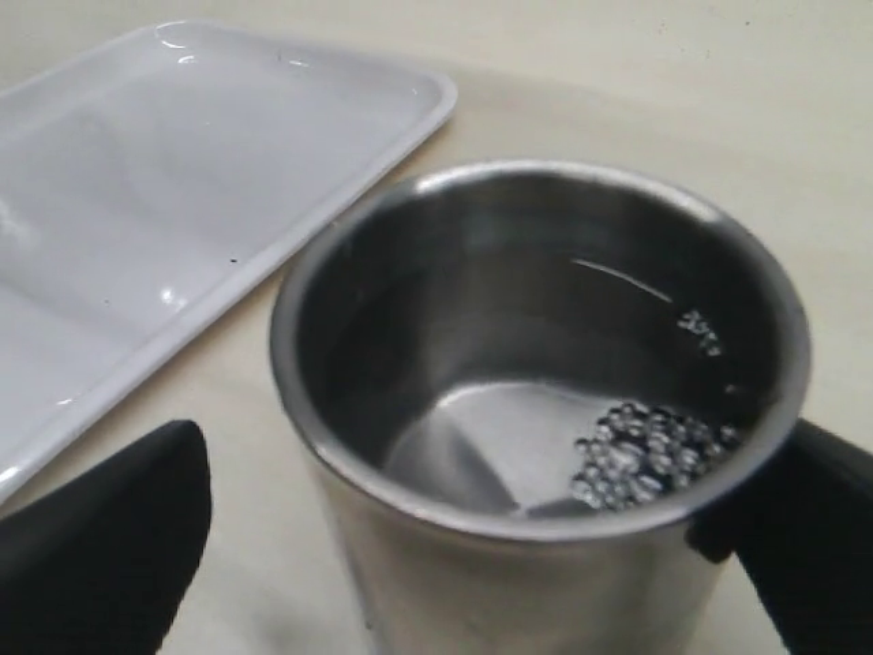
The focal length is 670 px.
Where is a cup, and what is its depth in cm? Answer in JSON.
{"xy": [493, 307], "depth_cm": 13.1}
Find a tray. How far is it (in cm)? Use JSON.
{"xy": [171, 163], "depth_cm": 28.3}
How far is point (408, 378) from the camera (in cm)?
13.3
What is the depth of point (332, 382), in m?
0.109
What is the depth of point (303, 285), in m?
0.101
